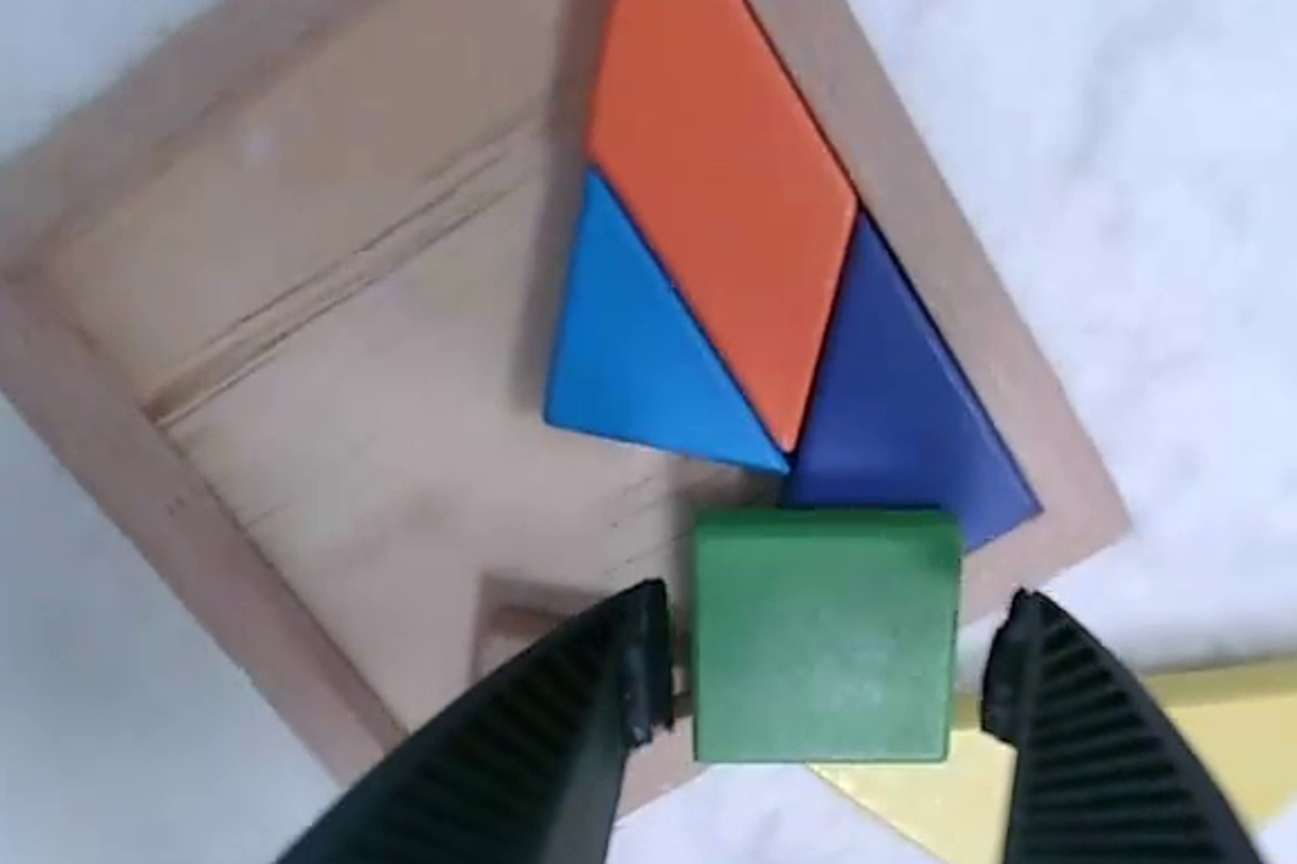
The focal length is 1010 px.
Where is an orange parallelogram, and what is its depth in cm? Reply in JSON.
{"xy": [719, 142], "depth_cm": 12.3}
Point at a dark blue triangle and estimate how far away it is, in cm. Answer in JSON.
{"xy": [909, 409], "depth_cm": 13.5}
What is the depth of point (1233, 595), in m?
0.152
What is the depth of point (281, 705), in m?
0.153
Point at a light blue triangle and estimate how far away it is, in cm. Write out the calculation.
Position in the image: (629, 357)
Edges: (546, 414), (692, 318)
Size in the image = √((692 − 546)² + (414 − 318)²) = 175 px
True size ≈ 2.3 cm
Distance = focal length × true size / size in the image = 1010 × 2.3 / 175 = 13.3 cm
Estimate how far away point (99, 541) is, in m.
0.149
